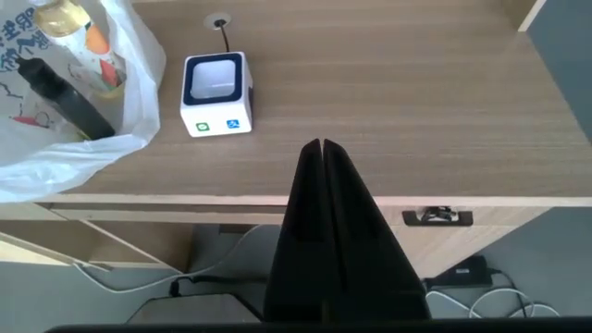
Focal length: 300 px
Q1. How long would a straight line from the scanner at (215, 92) to the spot at pixel (483, 208) be? Tell me briefly.
A1. Close to 43.4 centimetres.

Q2. is the camera less than 20 centimetres away from the spot at pixel (106, 144)
(Y/N)
A2. N

Q3. The spot at pixel (514, 178) and the spot at pixel (119, 313): distance? Tell me briefly.
A3. 117.9 centimetres

Q4. Estimate how far from the lens the scanner at (215, 92) is. Tell me briefly.
A4. Around 43.7 centimetres.

Q5. Depth estimate for the spot at pixel (514, 178), please. Tell me briefly.
A5. Somewhere near 41.3 centimetres.

